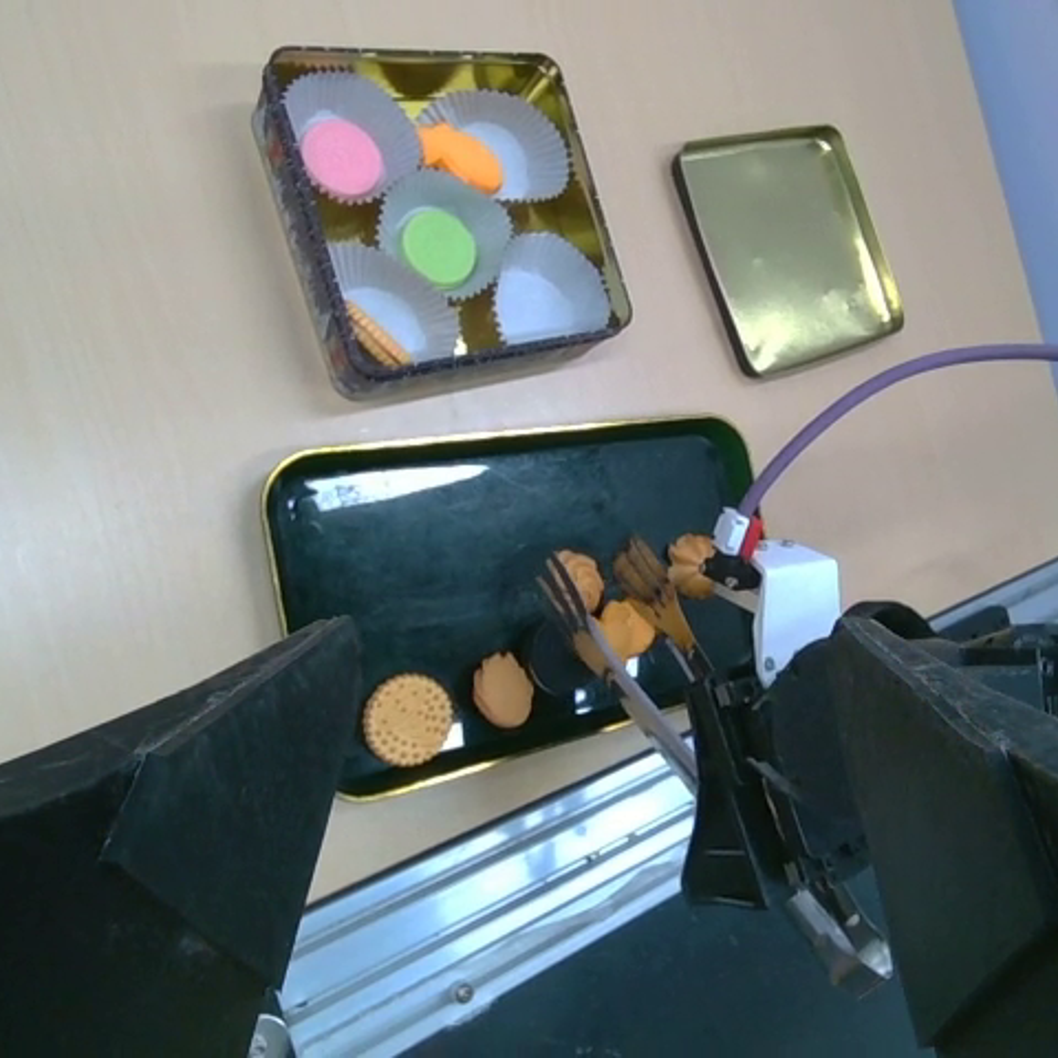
Imagine a barrier running down the right edge of the frame. Which would be nearer to it sideways, the orange cookie at 501,682 or the pink cookie at 340,153? -> the orange cookie
Should I advise someone starting from the pink cookie at 340,153 to search to the right in the image for the orange cookie at 501,682? -> yes
Suppose you trimmed away the right half of the picture. Would most of the gold tin at 776,208 remain? -> no
